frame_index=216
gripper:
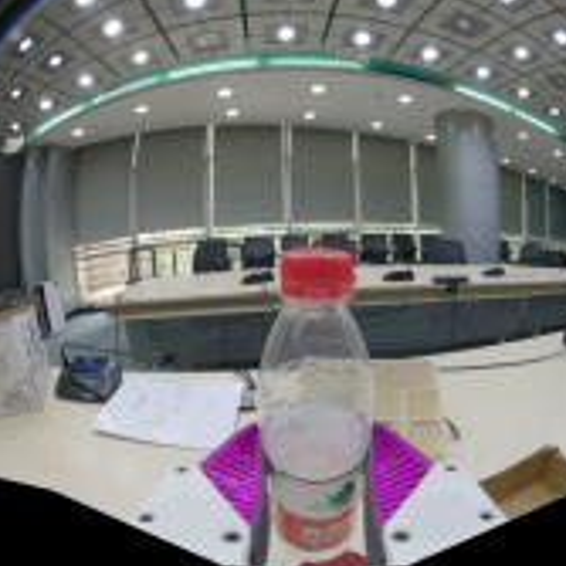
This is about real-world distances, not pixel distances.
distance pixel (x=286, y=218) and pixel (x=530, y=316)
about 407 cm

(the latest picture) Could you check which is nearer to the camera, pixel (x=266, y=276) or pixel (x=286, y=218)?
pixel (x=266, y=276)

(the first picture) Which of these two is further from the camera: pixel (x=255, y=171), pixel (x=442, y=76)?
pixel (x=255, y=171)

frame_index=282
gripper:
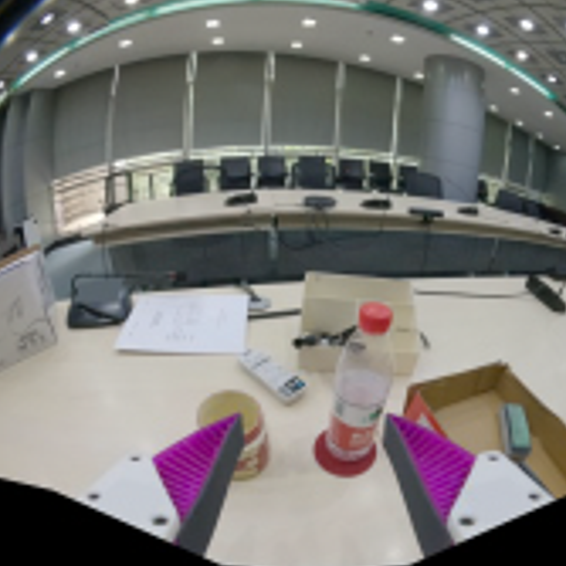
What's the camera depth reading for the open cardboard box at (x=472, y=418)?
about 38 cm

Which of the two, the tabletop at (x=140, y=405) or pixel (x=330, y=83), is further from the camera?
pixel (x=330, y=83)

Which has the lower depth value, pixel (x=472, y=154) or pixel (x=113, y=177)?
pixel (x=472, y=154)

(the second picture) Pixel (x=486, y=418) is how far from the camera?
about 37 cm

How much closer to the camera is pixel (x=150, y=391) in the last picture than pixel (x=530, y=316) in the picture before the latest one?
157 cm

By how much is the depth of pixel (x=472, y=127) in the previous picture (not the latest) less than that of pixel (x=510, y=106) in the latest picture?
67 cm

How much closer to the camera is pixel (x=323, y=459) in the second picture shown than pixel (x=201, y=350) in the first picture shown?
162 cm

